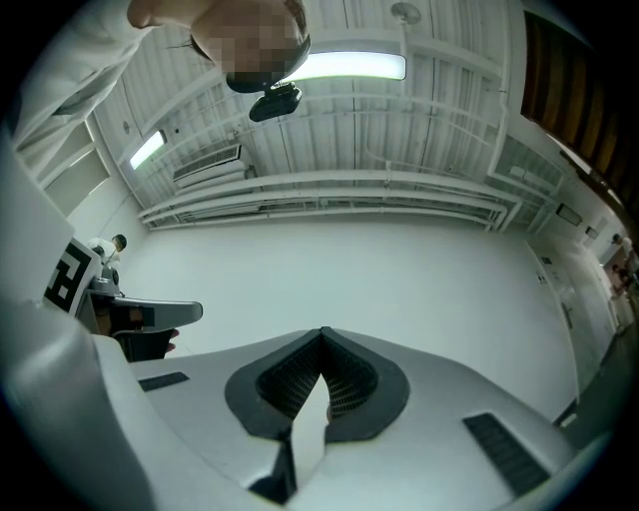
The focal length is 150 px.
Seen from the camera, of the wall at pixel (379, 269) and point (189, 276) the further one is point (189, 276).
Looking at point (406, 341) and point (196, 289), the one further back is point (196, 289).
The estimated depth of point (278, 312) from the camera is 990mm.
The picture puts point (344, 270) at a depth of 1157mm.
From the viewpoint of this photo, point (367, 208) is 1400mm away.
